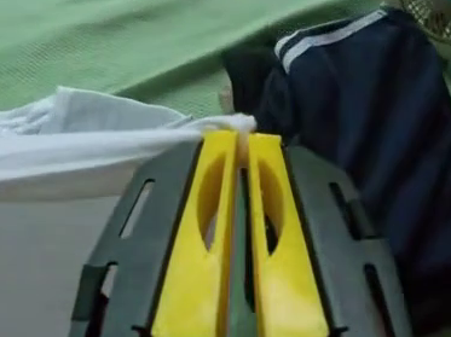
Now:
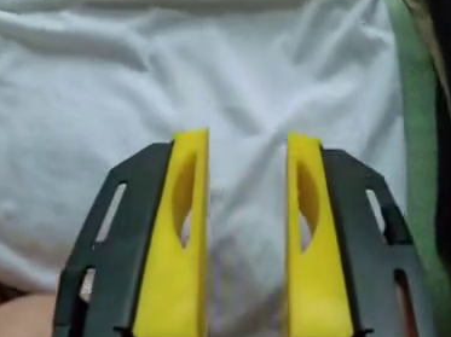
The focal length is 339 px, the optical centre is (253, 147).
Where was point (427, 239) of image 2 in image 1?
[243, 304]
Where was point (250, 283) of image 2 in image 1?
out of view
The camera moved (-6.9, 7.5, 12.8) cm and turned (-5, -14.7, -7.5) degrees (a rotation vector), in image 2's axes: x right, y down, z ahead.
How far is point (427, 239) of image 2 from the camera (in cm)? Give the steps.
In image 1: (243, 304)
Lens distortion: too large to triangulate
Estimated depth ~ 22.4 cm
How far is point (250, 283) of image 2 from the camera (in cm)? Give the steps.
In image 1: out of view, so can't triangulate
Estimated depth ~ 21.7 cm
